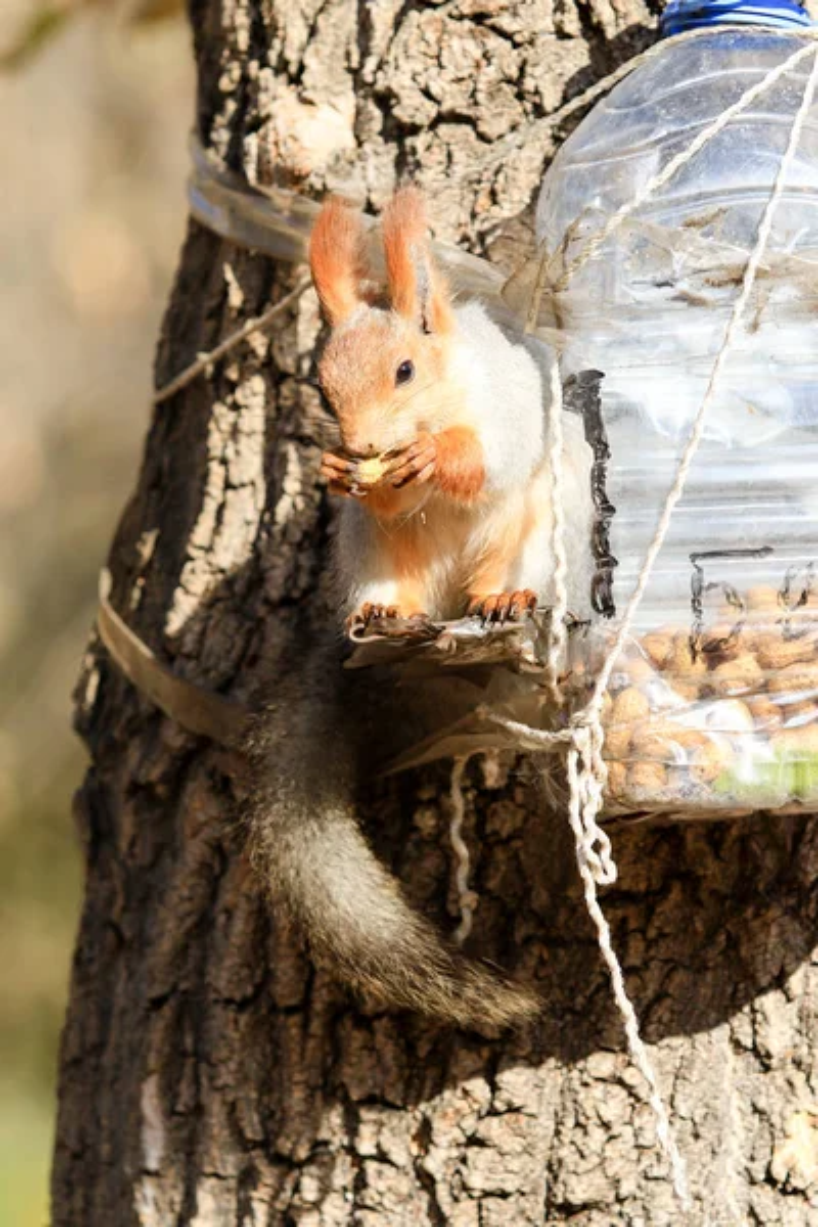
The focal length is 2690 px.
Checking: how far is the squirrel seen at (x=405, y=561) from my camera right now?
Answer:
103.0 cm.
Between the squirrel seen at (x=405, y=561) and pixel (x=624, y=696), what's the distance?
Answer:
11.9 cm.
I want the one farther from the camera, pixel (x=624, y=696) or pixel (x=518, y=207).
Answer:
Pixel (x=518, y=207).
